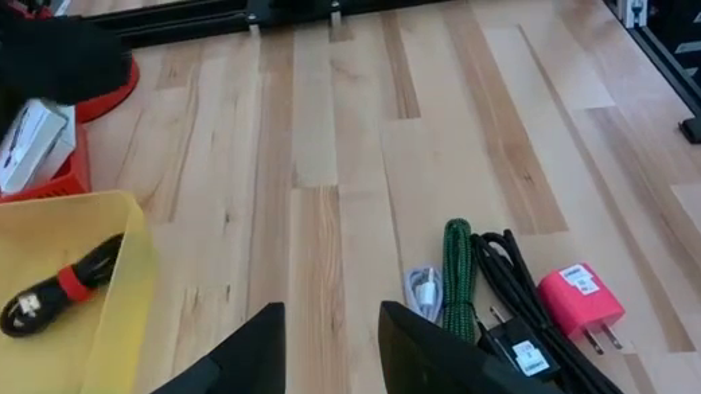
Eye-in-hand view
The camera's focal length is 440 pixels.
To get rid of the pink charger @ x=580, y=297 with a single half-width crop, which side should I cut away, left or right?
right

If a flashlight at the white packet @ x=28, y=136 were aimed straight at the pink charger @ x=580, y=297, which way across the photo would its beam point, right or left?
right

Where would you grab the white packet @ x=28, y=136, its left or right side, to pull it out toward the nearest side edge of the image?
left

